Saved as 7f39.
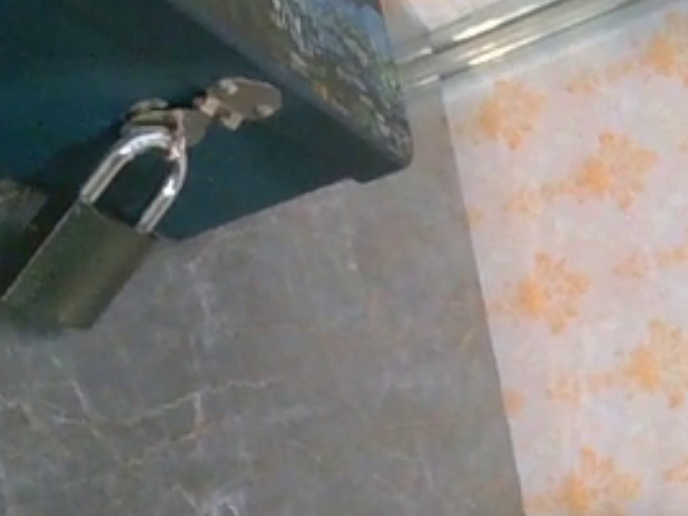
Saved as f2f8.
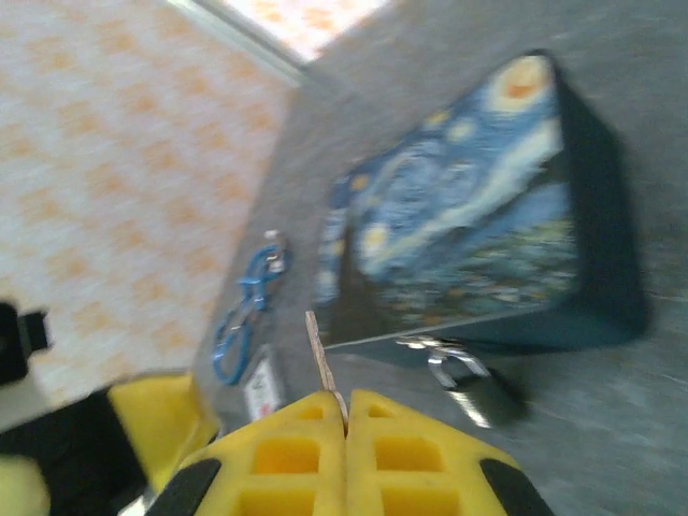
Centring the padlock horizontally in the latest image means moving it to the left.
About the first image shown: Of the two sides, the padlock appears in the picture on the left.
